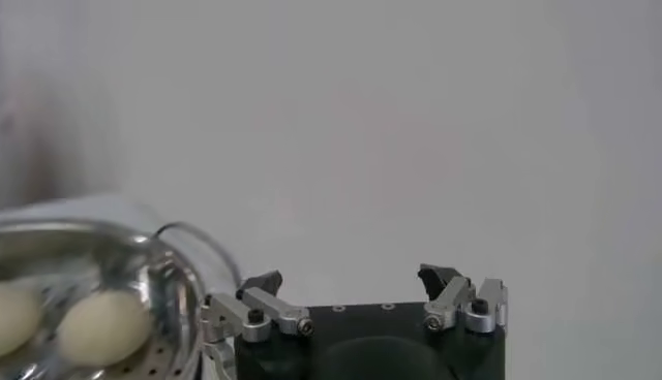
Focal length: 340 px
Estimate depth: the baozi at (104,325). I need it in mm. No need to be exact. Leave out the unit.

310

How far do you reckon the surface at (475,147) is from the baozi at (104,325) in mm? No need to be exact. Leave out the unit.

403

Next, the distance between the steamer at (171,294) and the surface at (134,98). I need it in mm. No need to be exact. Leave out the unit.

594

Which object has the greater depth, the steamer at (171,294) or the surface at (35,138)?

surface at (35,138)

Tell me how far into the scene the surface at (547,217) sits, measured from the camera. I need it in mm. No need to be exact. Leave out the unit.

336

Less than 600 millimetres from the camera: is that where the surface at (510,258) is?

Yes

Let me check the distance from the surface at (554,140) to the surface at (510,258). I need it in mm. No need to be exact. Leave out the unit.

129

how far between the surface at (35,138) and the surface at (547,217)
I need it in mm. No need to be exact. Leave out the unit.

1331

